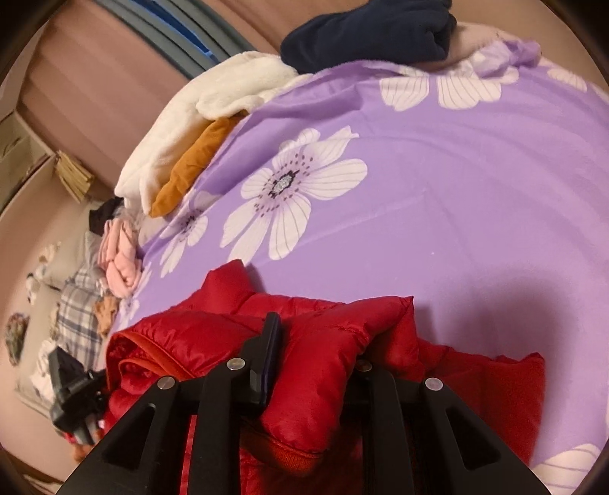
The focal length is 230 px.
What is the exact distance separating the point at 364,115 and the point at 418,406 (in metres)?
0.34

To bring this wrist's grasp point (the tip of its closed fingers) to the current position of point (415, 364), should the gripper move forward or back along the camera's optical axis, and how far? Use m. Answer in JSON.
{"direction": "back", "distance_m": 0.035}

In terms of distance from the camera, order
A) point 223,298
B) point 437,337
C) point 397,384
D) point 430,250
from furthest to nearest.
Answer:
point 223,298
point 430,250
point 437,337
point 397,384

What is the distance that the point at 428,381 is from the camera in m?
0.07

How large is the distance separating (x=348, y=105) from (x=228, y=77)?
286 mm

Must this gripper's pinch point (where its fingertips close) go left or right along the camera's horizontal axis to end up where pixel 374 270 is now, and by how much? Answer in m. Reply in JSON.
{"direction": "right", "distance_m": 0.046}

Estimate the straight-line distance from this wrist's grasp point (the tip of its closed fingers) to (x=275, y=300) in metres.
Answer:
0.04

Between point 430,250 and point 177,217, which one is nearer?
point 430,250

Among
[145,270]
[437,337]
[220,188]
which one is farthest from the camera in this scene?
[145,270]

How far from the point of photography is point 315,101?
296mm

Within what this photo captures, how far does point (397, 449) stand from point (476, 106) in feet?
0.94

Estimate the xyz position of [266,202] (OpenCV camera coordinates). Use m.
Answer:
(-0.050, -0.079, 0.305)

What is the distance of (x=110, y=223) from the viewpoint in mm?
634

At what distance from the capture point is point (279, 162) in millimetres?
349

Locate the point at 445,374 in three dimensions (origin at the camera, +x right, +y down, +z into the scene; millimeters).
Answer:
(69, 55, 90)

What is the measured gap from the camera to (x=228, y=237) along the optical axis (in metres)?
0.32

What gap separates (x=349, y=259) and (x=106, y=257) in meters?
0.80

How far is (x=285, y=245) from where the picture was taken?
0.23 meters

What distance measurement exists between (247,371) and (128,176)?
629 mm

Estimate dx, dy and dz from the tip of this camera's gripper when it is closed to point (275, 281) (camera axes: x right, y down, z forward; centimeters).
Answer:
(-2.6, -1.9, 8.0)

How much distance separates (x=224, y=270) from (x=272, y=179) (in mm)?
178

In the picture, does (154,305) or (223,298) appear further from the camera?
(154,305)

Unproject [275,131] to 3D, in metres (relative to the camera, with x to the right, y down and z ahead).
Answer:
(-0.047, -0.217, 0.346)

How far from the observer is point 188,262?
38.2 cm

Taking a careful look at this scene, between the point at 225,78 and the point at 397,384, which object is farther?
the point at 225,78

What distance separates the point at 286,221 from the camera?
0.819ft

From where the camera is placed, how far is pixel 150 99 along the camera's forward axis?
84.0cm
